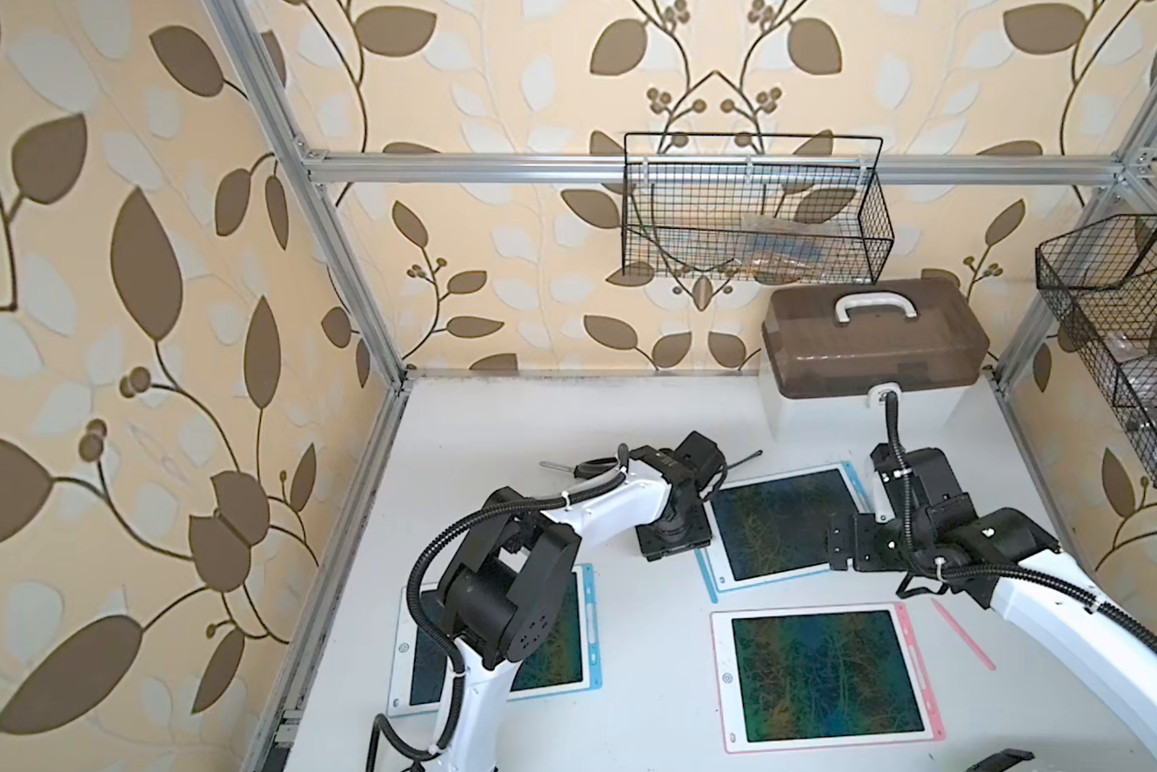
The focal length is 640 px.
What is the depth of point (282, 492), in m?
0.929
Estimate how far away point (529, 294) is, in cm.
112.4
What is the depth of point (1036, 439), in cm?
118.4
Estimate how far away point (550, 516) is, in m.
0.567
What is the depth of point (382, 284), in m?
1.118
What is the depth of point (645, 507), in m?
0.679
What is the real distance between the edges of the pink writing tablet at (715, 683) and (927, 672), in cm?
29.1
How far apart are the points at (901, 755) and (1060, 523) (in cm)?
52.1
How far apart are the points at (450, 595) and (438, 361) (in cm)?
79.9
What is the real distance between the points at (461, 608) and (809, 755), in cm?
51.2
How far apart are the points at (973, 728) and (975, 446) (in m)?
0.489
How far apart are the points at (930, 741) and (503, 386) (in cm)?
90.4
